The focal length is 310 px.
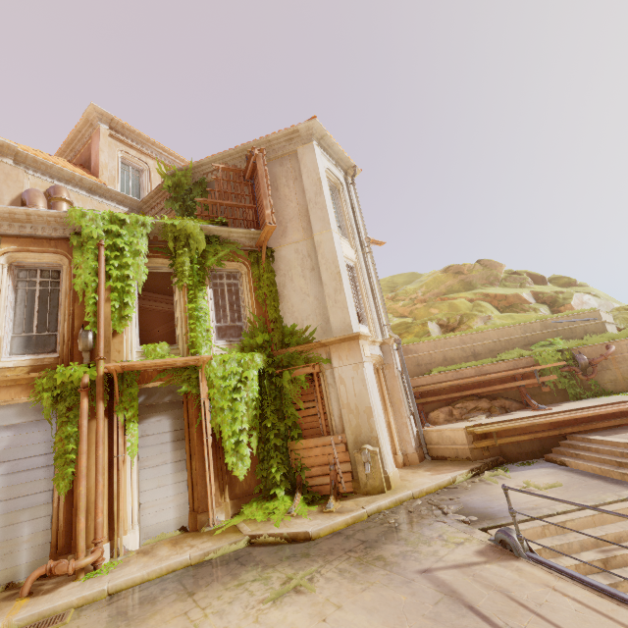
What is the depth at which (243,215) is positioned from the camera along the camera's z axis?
11.8 metres

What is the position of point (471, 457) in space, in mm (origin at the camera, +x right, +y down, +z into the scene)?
(5102, 4657, 10172)

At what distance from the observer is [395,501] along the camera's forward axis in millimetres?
7961

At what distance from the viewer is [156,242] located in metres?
10.1

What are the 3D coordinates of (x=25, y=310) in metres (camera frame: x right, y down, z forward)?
(-7.90, -0.09, 8.59)

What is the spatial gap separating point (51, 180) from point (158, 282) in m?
5.39

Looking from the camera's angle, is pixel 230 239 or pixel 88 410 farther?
pixel 230 239

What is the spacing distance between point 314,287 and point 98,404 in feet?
23.0

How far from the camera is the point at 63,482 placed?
734 cm

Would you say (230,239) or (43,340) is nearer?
(43,340)

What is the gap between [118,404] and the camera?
323 inches

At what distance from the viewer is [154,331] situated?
727 inches

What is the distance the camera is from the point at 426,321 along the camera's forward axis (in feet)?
63.0

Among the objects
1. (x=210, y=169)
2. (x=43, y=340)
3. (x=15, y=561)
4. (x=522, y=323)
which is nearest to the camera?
(x=15, y=561)

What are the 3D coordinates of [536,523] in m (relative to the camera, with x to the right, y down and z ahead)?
(4.28, 4.03, 6.04)

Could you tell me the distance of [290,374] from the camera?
10.2 metres

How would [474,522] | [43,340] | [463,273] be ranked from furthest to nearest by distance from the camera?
[463,273] > [43,340] > [474,522]

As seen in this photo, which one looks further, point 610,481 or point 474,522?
point 610,481

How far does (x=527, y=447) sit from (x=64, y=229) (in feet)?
51.1

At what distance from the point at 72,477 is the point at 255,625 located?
18.8 feet

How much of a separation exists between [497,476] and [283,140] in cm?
1357

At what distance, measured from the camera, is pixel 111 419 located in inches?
325

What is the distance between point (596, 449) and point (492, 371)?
4922 mm
